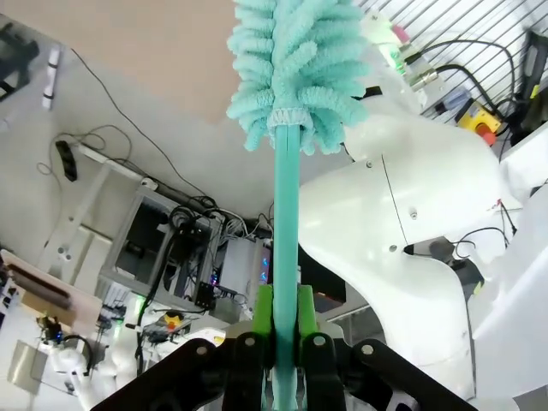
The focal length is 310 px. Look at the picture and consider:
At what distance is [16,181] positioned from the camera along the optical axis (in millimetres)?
2074

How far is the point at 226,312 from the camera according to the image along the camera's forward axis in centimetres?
200.5

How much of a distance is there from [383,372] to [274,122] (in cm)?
9.6

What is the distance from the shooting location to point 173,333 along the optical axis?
70.68 inches

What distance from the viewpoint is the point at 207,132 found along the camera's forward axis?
159.7cm

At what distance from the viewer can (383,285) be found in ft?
1.017

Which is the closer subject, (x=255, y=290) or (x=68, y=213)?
(x=255, y=290)

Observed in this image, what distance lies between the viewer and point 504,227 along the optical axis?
657 millimetres

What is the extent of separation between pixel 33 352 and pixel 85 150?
4.671m

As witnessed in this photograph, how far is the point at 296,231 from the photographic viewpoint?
0.119 metres

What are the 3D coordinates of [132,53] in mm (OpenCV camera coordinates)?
(-234, -254, 419)

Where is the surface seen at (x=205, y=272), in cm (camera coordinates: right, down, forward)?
(-43.1, 36.6, 178.8)

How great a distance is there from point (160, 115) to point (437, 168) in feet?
5.073

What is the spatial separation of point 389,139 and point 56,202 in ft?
9.192

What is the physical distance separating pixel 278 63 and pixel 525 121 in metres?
0.762

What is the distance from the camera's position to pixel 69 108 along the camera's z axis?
1508 mm

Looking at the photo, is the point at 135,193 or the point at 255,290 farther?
the point at 255,290

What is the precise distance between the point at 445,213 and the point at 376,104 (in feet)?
0.592

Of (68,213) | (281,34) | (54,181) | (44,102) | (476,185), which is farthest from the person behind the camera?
(68,213)

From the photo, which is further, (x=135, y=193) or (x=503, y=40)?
(x=135, y=193)

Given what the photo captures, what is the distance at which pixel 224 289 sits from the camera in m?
1.954

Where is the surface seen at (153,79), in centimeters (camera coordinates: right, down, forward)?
(-20.6, -21.9, 45.8)

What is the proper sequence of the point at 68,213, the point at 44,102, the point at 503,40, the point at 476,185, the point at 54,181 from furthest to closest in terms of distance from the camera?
the point at 68,213 → the point at 54,181 → the point at 44,102 → the point at 503,40 → the point at 476,185
